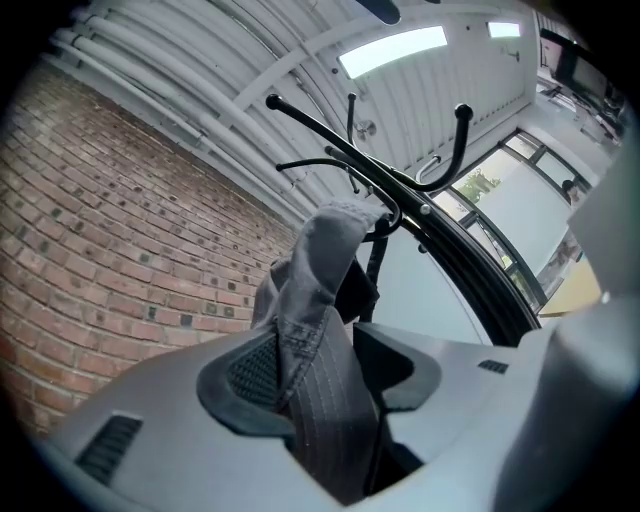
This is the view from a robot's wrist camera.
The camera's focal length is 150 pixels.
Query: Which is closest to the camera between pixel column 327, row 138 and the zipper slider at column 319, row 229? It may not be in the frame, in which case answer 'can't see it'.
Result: can't see it
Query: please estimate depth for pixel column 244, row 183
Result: 1.12 m.
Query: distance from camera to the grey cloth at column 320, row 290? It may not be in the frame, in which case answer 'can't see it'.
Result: 0.08 m.
